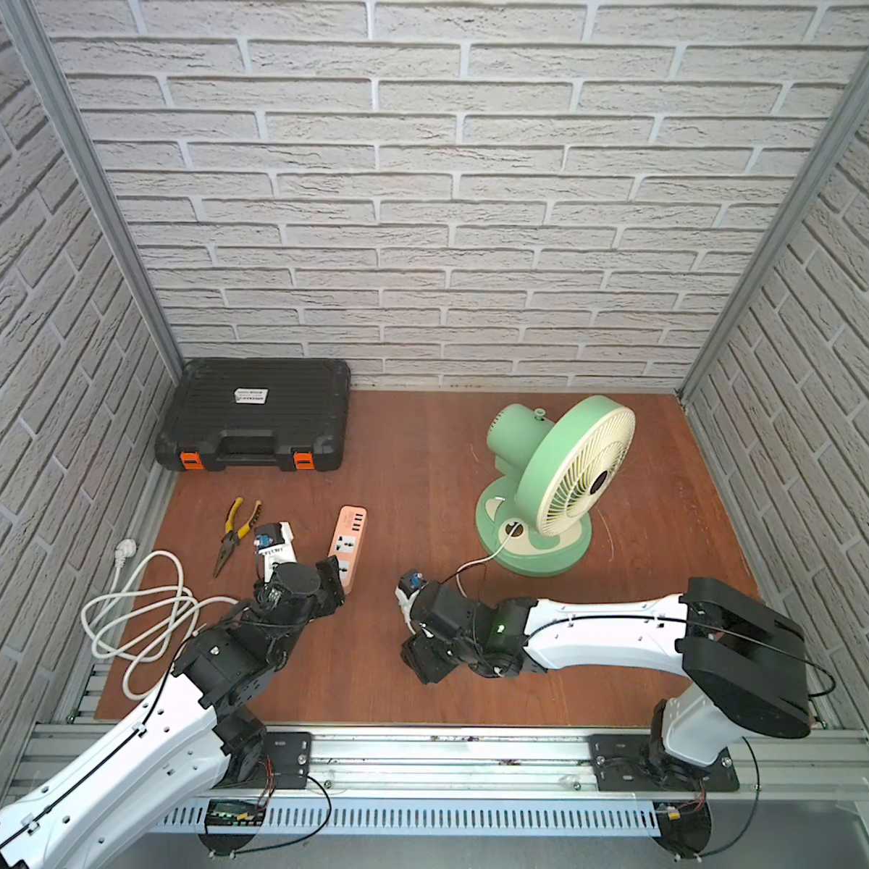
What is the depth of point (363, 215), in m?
0.942
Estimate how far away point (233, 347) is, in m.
1.184
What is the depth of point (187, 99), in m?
0.803
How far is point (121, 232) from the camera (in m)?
0.943
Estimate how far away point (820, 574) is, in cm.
86.5
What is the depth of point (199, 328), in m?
1.138
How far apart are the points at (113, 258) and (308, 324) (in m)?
0.377
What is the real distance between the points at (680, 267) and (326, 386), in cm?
75.3
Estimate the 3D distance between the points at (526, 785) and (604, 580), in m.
0.362
